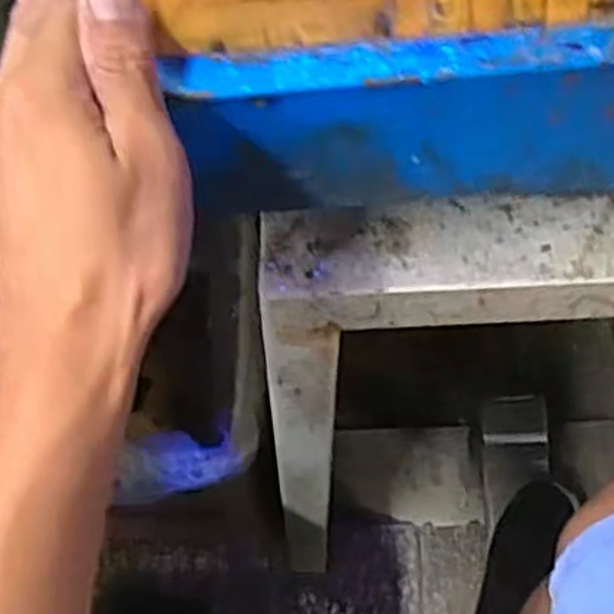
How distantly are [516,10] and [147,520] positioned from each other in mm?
870

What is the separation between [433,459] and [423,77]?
2.571 ft

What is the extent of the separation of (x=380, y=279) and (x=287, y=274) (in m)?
0.04

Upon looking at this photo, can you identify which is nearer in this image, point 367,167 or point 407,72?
point 407,72

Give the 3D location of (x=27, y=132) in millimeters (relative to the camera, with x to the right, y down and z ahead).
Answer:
(-85, -53, 272)

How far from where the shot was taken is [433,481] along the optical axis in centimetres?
102.2

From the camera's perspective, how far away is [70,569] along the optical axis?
27.2 centimetres

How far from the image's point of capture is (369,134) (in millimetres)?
335

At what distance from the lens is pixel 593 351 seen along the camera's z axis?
1.08m

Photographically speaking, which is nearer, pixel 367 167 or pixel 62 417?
pixel 62 417

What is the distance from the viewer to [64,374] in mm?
274

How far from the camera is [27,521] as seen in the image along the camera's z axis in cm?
26.0

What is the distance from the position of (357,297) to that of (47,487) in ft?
0.63

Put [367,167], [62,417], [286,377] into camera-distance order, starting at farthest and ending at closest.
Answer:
[286,377] > [367,167] > [62,417]

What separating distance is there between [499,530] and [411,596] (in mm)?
132

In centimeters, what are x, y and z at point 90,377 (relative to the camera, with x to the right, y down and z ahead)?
(-6.8, 2.3, 27.6)

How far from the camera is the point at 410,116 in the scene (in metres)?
0.33

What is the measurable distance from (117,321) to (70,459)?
1.78 inches

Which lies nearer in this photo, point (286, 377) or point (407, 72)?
point (407, 72)

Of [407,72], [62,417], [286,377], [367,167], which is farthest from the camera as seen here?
[286,377]

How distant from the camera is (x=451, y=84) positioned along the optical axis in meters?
0.30

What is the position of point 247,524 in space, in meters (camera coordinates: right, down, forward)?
(-0.069, 0.259, 1.025)

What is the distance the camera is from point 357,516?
1.02 meters
